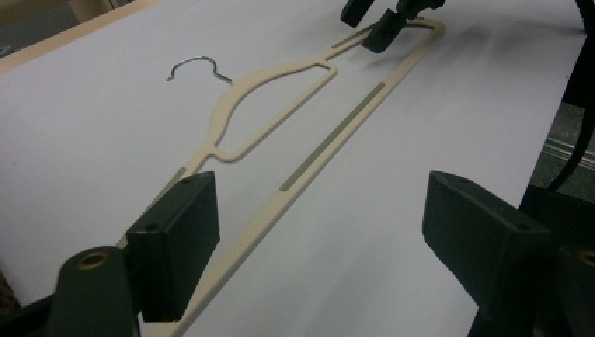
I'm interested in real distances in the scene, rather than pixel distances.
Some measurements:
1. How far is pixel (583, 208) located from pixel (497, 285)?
Roughly 0.393 meters.
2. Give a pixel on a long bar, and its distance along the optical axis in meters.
(330, 143), 0.243 meters
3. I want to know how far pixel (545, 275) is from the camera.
Roughly 0.066 meters.
